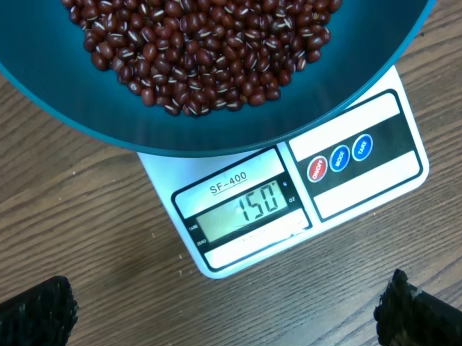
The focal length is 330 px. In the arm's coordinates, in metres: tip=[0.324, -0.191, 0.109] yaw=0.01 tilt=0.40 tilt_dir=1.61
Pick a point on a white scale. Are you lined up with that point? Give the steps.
White scale: at (250, 201)
Where the gripper would land: (233, 226)
Error right in the image ≈ 0.010 m
Error up in the image ≈ 0.016 m
Image right, in the arm's axes = (cos(yaw), sin(yaw)) = (cos(0.01), sin(0.01)) = (1.000, 0.010)
Image up, in the arm's axes = (-sin(yaw), cos(yaw)) = (-0.010, 1.000)
Move = error right × image right + error up × image up = 0.010 × (1.000, 0.010) + 0.016 × (-0.010, 1.000) = (0.010, 0.016) m
Target = tip + move = (0.324, -0.191) + (0.010, 0.016) = (0.334, -0.175) m
Distance to move = √(0.010² + 0.016²) = 0.019 m
Lined up (within 0.02 m)? 0.019 < 0.02, so yes
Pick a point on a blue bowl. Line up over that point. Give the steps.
Blue bowl: at (28, 38)
Where the gripper would land: (233, 226)
Error right in the image ≈ -0.081 m
Error up in the image ≈ 0.087 m
Image right, in the arm's axes = (cos(yaw), sin(yaw)) = (cos(0.01), sin(0.01)) = (1.000, 0.010)
Image up, in the arm's axes = (-sin(yaw), cos(yaw)) = (-0.010, 1.000)
Move = error right × image right + error up × image up = -0.081 × (1.000, 0.010) + 0.087 × (-0.010, 1.000) = (-0.082, 0.086) m
Target = tip + move = (0.324, -0.191) + (-0.082, 0.086) = (0.242, -0.105) m
Distance to move = √((-0.082)² + 0.086²) = 0.119 m
Lined up before the move (within 0.02 m)? 0.119 ≥ 0.02, so no
